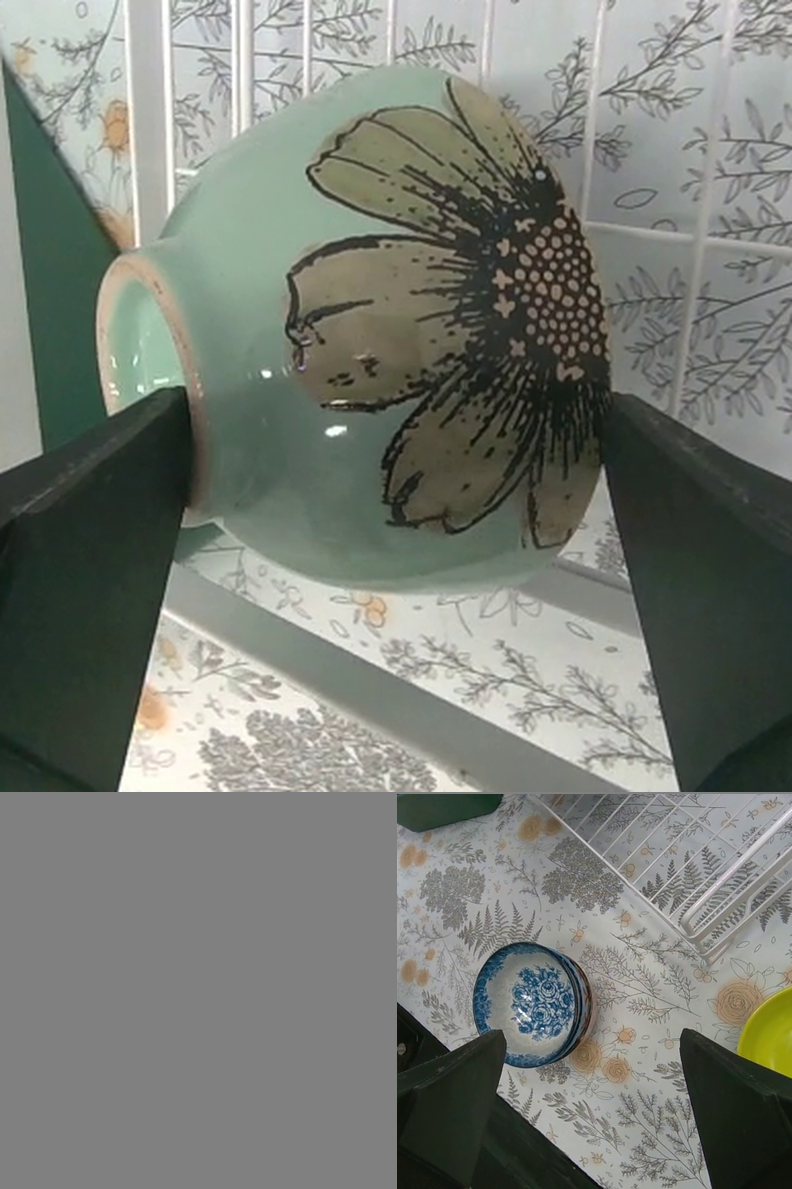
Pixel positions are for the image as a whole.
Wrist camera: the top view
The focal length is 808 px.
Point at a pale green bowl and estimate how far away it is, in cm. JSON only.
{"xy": [382, 329], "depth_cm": 12.9}
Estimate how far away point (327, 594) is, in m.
0.32
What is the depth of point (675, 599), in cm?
10.8
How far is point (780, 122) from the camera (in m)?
0.19
